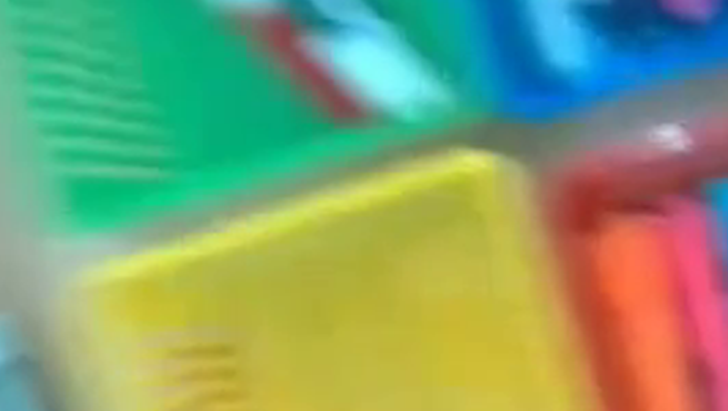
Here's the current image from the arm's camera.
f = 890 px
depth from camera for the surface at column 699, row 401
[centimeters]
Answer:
23.9 cm
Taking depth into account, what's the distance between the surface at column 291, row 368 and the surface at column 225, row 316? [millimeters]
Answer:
25 mm
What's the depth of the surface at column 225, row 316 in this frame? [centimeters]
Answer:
28.1 cm
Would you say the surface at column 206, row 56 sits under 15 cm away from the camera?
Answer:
No
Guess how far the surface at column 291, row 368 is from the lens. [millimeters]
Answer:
279 mm
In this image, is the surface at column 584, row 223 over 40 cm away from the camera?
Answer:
No
